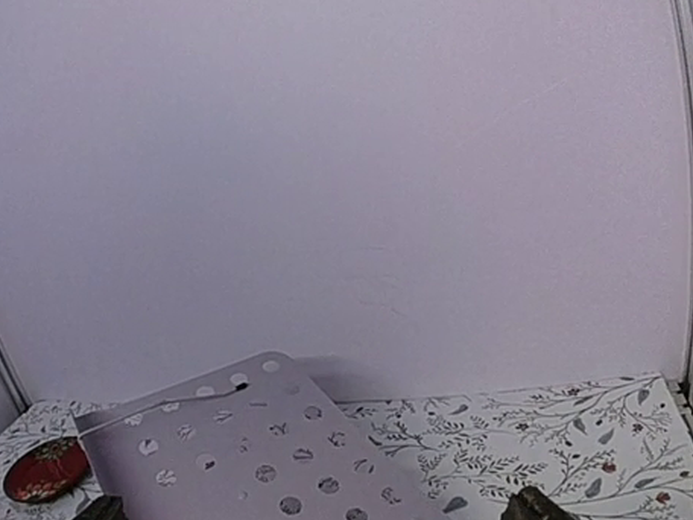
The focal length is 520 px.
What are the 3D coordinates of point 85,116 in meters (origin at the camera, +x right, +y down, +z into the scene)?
(-0.362, -0.202, 0.642)

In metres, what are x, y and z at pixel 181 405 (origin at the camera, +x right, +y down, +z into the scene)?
(-0.182, 0.163, 0.542)

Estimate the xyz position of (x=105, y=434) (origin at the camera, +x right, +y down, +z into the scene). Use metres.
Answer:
(-0.256, 0.188, 0.492)

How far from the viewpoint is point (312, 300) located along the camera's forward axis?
0.672 m

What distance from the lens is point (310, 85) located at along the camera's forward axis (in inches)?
22.35

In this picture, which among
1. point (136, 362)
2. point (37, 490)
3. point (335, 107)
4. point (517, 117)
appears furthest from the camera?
point (136, 362)

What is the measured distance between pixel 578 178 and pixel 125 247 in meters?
0.612

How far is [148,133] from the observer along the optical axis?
0.632 m

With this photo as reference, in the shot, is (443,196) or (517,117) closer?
(517,117)

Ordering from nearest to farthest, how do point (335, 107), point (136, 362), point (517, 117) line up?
point (517, 117)
point (335, 107)
point (136, 362)

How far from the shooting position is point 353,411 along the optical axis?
69.8 centimetres

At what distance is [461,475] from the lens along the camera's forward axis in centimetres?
53.5

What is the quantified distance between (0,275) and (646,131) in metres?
1.027

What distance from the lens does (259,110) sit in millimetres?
591

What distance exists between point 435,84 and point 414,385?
391mm

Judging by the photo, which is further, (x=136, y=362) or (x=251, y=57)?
(x=136, y=362)

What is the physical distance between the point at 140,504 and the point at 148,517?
0.062 feet

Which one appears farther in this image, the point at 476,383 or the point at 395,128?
the point at 476,383

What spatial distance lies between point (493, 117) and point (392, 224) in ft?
0.561

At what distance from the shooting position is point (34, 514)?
1.876 ft

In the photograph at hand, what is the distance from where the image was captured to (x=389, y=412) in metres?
0.677

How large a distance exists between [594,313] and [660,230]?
0.132 m

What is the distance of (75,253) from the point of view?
28.96 inches
